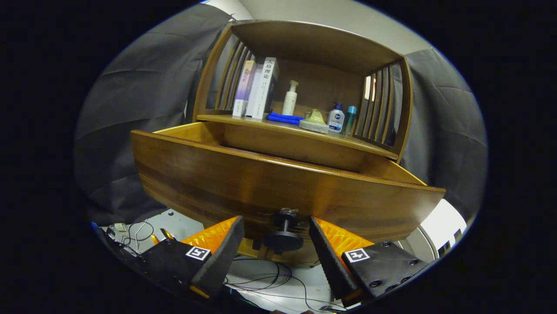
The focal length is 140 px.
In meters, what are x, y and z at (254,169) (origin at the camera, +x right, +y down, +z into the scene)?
(-0.025, 0.007, 0.126)

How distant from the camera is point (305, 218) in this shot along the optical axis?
0.464ft

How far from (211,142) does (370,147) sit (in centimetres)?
41.9

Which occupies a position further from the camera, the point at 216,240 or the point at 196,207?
the point at 196,207

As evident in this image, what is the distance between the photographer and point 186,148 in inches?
4.97

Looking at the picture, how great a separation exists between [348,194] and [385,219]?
88 millimetres

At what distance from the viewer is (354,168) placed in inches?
17.37

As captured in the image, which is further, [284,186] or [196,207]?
[196,207]

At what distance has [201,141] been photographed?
0.319 m

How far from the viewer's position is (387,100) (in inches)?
12.75

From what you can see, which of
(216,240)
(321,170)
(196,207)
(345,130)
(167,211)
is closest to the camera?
(216,240)

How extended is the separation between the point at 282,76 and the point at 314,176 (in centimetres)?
63.0

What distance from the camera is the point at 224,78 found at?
347mm

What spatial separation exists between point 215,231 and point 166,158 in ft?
0.384

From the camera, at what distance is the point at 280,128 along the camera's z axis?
29.4cm

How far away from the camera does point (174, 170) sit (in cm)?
13.9

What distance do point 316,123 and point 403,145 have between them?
242mm

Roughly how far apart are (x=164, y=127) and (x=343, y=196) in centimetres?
94.7

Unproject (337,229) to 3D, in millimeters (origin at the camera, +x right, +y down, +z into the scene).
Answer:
(51, 69, 111)

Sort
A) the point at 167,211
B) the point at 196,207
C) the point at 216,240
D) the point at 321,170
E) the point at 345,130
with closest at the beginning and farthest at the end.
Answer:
the point at 216,240, the point at 321,170, the point at 196,207, the point at 345,130, the point at 167,211

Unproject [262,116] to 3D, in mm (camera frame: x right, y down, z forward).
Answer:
(-62, -170, 434)

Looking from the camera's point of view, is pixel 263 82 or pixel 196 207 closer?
pixel 196 207

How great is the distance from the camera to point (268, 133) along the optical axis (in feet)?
1.402
